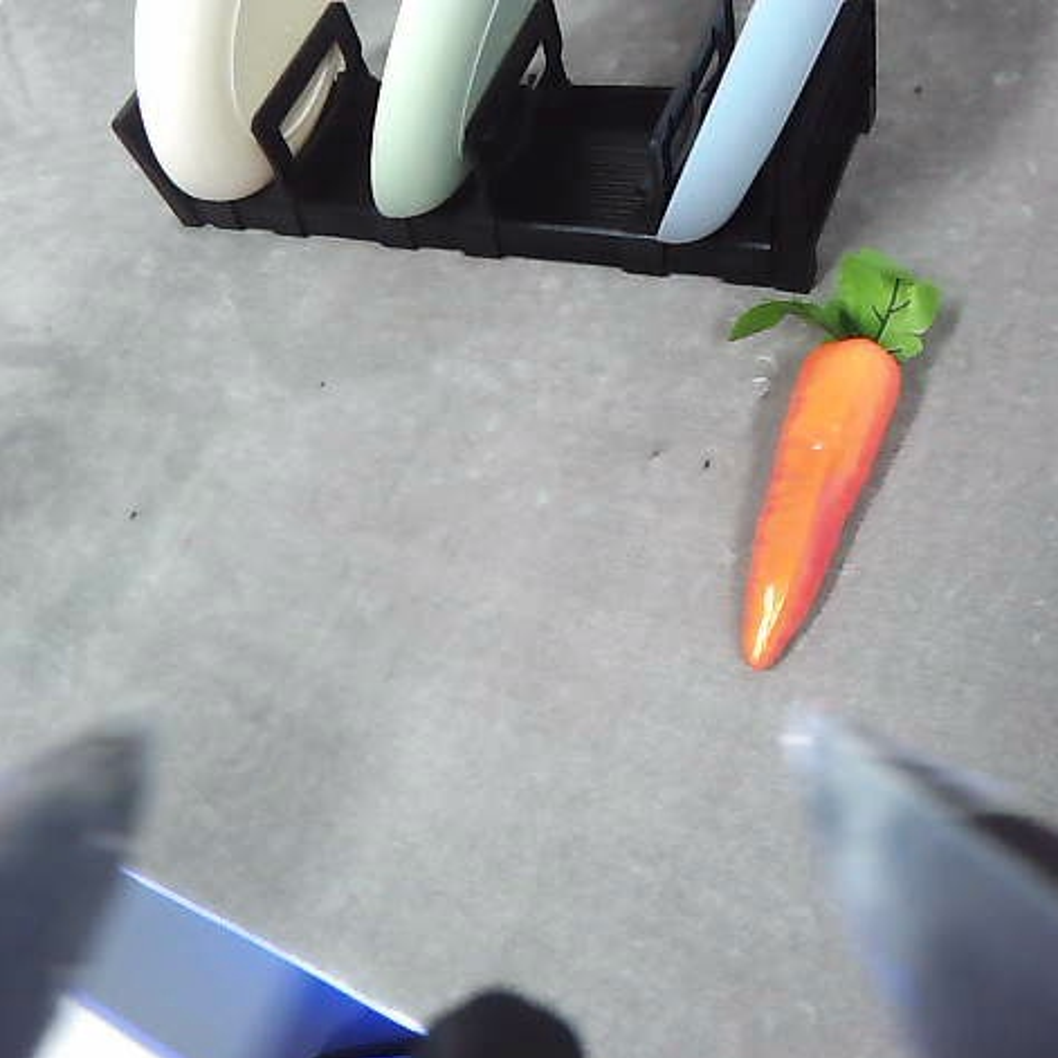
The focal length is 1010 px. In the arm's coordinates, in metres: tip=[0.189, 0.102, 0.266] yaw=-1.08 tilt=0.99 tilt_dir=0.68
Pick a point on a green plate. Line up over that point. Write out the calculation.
Green plate: at (436, 95)
Spot straight below the gripper: (681, 1030)
Error right in the image ≈ -0.056 m
Error up in the image ≈ 0.354 m
Image right, in the arm's axes = (cos(yaw), sin(yaw)) = (cos(-1.08), sin(-1.08)) = (0.471, -0.882)
Image up, in the arm's axes = (-sin(yaw), cos(yaw)) = (0.882, 0.471)
Move = error right × image right + error up × image up = -0.056 × (0.471, -0.882) + 0.354 × (0.882, 0.471) = (0.286, 0.216) m
New position = tip + move = (0.189, 0.102) + (0.286, 0.216) = (0.475, 0.318) m
Distance to move = √(0.286² + 0.216²) = 0.358 m
Lined up before the move (within 0.02 m)? 0.358 ≥ 0.02, so no
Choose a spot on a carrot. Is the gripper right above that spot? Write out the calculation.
Carrot: at (821, 484)
Spot straight below the gripper: (681, 1030)
Error right in the image ≈ 0.076 m
Error up in the image ≈ 0.183 m
Image right, in the arm's axes = (cos(yaw), sin(yaw)) = (cos(-1.08), sin(-1.08)) = (0.471, -0.882)
Image up, in the arm's axes = (-sin(yaw), cos(yaw)) = (0.882, 0.471)
Move = error right × image right + error up × image up = 0.076 × (0.471, -0.882) + 0.183 × (0.882, 0.471) = (0.197, 0.019) m
New position = tip + move = (0.189, 0.102) + (0.197, 0.019) = (0.386, 0.121) m
Distance to move = √(0.197² + 0.019²) = 0.198 m
Lined up (within 0.02 m)? 0.198 ≥ 0.02, so no
